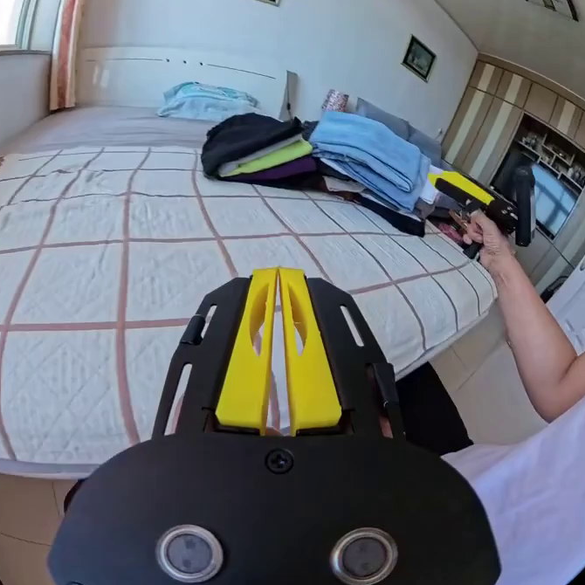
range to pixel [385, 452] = 0.05 m.
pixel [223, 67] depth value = 1.56 m.
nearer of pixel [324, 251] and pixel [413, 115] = Pixel [324, 251].
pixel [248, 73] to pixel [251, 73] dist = 0.03 m.
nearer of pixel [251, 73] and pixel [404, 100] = Pixel [251, 73].
